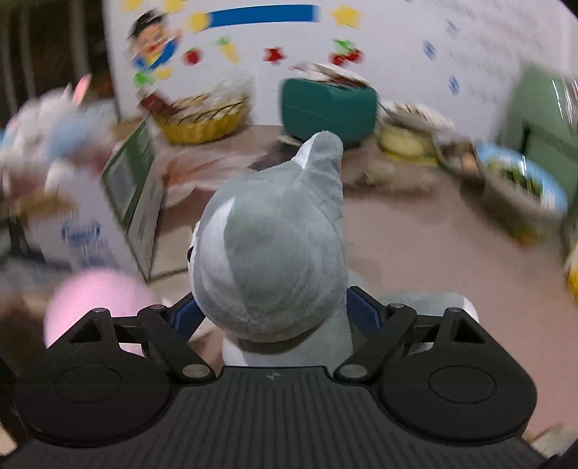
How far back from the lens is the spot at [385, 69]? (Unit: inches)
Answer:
21.3 inches
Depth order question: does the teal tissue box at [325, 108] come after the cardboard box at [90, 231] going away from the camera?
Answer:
yes
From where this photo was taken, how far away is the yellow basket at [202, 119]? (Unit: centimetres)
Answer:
52.5 centimetres
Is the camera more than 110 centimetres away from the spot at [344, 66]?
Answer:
no
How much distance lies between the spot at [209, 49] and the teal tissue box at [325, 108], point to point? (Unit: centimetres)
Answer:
41.8 centimetres
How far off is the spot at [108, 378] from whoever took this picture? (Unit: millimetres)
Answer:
46 millimetres
